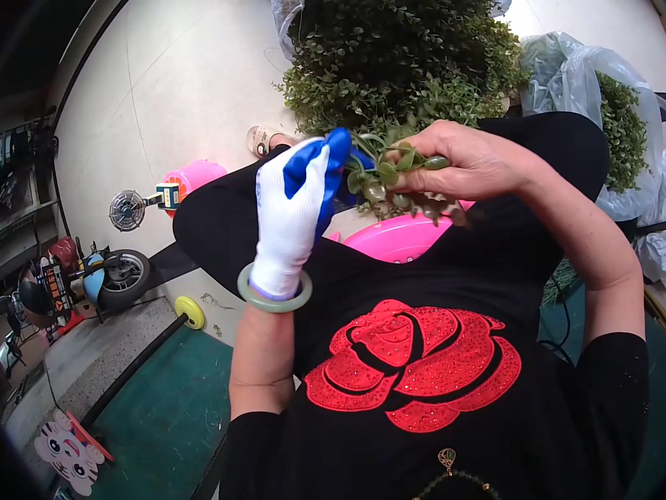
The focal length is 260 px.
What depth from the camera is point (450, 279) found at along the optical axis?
0.35m

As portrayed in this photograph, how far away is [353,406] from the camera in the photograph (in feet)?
0.57

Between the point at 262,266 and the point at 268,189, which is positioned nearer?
the point at 268,189

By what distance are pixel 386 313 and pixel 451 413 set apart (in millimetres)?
136

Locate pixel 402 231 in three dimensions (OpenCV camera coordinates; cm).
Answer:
(12.4, -3.3, 44.7)

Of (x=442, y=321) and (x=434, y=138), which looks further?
(x=442, y=321)

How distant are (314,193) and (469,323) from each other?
6.99 inches

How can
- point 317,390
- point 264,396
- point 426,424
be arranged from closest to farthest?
1. point 426,424
2. point 317,390
3. point 264,396

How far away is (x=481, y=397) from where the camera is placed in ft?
0.48

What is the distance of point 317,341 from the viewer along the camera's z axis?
335 millimetres

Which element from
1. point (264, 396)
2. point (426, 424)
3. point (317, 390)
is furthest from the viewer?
point (264, 396)

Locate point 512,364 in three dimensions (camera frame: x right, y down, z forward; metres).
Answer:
(0.140, 0.093, 0.149)

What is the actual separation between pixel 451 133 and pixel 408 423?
224 millimetres

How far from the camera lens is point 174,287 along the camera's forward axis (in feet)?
3.76

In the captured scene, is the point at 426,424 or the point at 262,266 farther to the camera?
the point at 262,266

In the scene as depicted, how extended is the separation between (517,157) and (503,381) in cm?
17.2

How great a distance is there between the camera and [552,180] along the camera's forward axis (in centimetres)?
14.4

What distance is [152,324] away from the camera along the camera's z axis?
3.470ft

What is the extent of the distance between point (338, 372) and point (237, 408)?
0.465ft

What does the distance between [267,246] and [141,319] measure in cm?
129.6

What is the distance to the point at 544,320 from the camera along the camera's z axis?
0.63 m

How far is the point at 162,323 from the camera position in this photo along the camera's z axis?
1.12 meters

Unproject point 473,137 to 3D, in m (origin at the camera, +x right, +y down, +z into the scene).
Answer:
(0.101, -0.082, 0.153)
